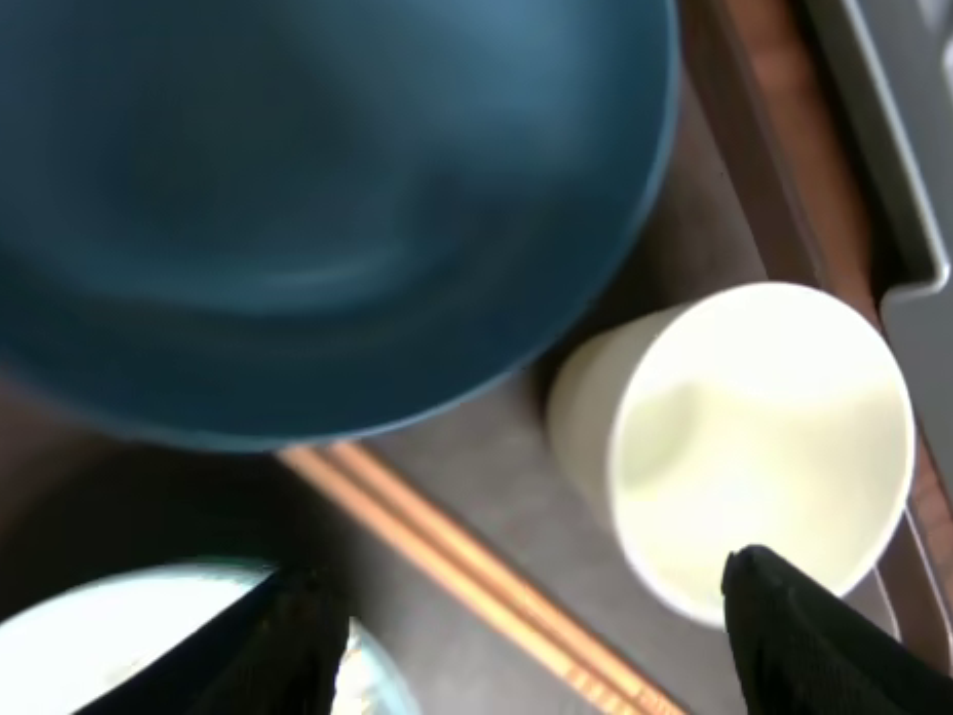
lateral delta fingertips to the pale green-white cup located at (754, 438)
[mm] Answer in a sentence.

Relative to the jaws, the side-to-side position of the pale green-white cup located at (754, 438) is 65 mm right.

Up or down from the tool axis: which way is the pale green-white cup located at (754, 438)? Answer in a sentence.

In the end effector's frame, the vertical direction toward the pale green-white cup located at (754, 438) is down.

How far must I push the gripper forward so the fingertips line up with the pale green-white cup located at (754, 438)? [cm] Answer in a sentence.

The gripper's remaining advance to be level with the pale green-white cup located at (754, 438) is 8.9 cm.

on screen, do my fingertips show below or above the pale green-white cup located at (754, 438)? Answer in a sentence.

In the photo, the fingertips are below the pale green-white cup located at (754, 438).

